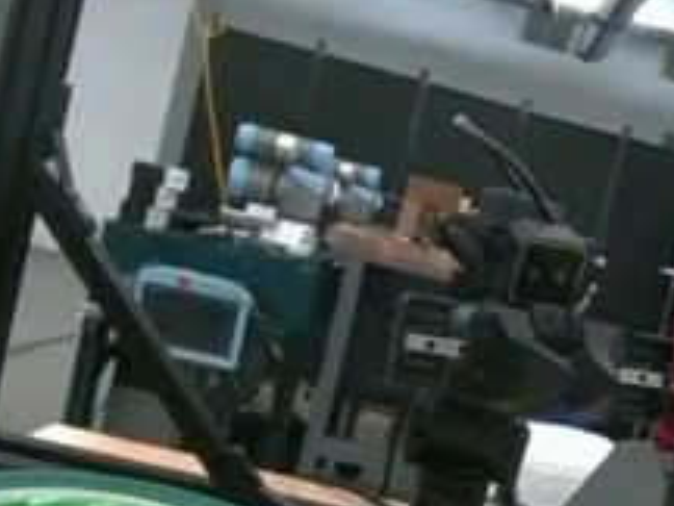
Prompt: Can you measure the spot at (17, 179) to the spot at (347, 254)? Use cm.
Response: 197.7 cm.

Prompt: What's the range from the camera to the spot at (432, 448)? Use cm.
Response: 75.7 cm.

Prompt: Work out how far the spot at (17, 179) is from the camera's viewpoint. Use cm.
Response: 76.4 cm.

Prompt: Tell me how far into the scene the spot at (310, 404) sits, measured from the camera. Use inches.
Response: 113.9 in.

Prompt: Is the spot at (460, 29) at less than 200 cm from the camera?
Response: No.

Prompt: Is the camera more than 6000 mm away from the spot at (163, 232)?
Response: No.

